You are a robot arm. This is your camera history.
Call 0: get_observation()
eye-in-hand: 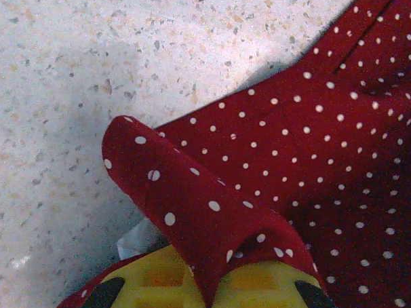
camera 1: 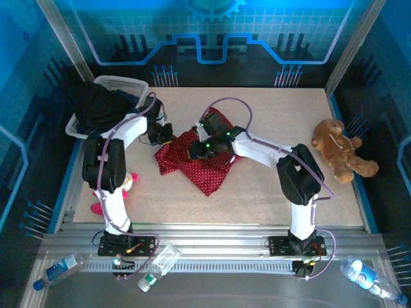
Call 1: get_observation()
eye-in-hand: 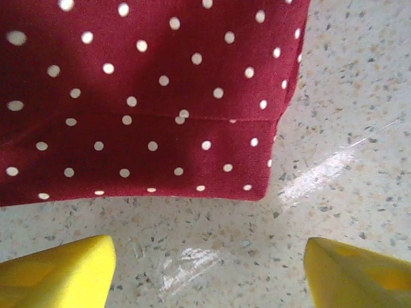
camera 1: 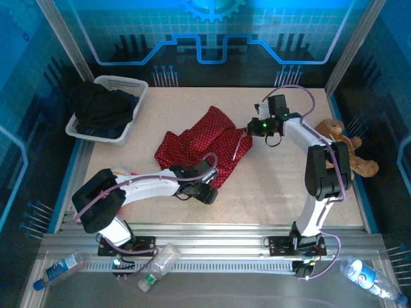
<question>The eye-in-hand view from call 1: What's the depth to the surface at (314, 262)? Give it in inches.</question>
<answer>Roughly 3.3in.</answer>
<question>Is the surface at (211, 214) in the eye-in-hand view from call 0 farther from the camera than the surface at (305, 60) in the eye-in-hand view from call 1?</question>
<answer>No.</answer>
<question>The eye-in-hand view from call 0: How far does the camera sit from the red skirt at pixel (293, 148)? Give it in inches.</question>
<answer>Roughly 5.6in.</answer>
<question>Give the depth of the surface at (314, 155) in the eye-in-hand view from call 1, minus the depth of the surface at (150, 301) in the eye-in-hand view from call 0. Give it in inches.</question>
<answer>2.4in.</answer>
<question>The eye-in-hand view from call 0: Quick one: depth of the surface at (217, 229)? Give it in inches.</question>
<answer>Roughly 2.7in.</answer>
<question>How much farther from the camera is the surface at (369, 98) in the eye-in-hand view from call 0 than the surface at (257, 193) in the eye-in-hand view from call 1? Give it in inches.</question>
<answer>1.3in.</answer>
